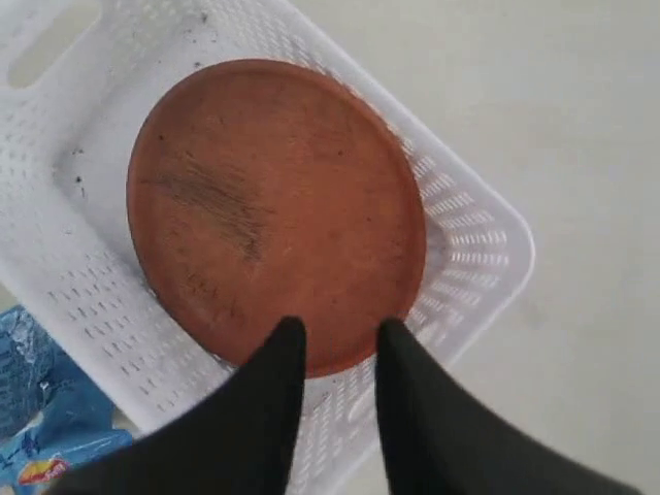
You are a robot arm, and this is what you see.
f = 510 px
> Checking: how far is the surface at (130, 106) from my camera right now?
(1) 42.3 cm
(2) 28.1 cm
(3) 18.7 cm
(2) 28.1 cm
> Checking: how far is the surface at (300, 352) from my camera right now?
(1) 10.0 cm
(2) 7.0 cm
(1) 10.0 cm
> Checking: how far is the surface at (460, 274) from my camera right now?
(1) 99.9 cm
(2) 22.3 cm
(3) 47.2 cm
(2) 22.3 cm
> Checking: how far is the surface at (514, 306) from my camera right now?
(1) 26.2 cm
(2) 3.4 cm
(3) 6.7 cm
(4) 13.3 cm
(1) 26.2 cm
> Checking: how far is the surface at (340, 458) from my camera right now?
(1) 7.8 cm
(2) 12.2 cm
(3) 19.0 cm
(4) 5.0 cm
(3) 19.0 cm
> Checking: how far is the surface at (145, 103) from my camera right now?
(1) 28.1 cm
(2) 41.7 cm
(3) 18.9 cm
(1) 28.1 cm
